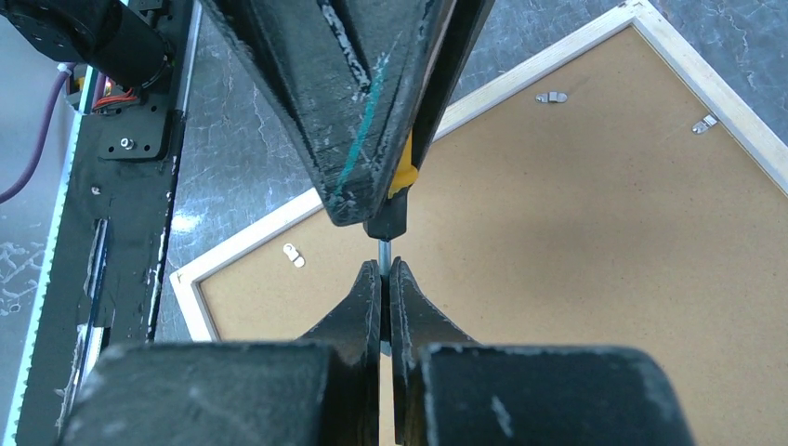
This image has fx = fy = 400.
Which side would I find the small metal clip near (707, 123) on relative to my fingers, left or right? right
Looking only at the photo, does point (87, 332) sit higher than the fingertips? no
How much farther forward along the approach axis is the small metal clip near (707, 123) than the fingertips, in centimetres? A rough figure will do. 15cm
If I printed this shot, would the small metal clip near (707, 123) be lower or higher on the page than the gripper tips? higher
